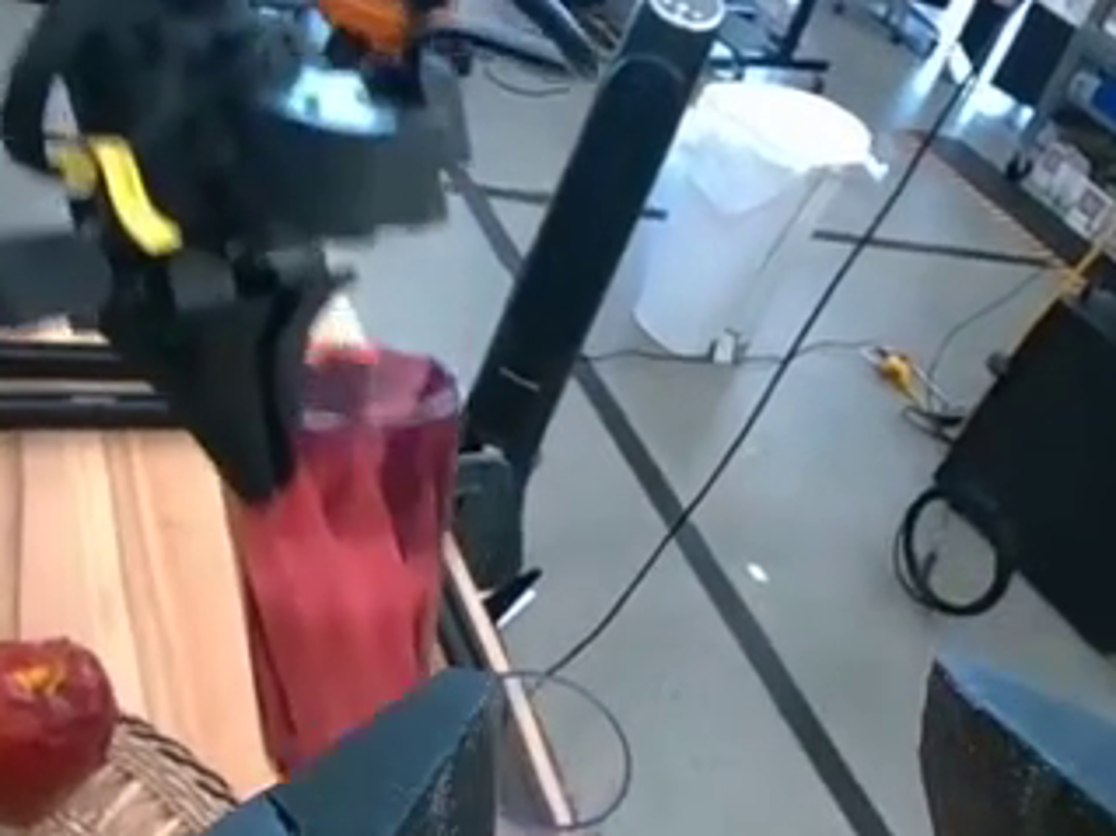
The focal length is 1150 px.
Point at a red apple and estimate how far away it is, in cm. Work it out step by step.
Position in the image: (33, 694)
Edges: (31, 645), (31, 823)
Size in the image = 823 - 645 = 178 px
Actual size ≈ 8.4 cm
Distance = focal length × actual size / size in the image = 1150 × 8.4 / 178 = 54.3 cm
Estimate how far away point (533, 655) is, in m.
1.874
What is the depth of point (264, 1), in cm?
32.3
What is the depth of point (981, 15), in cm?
509.5
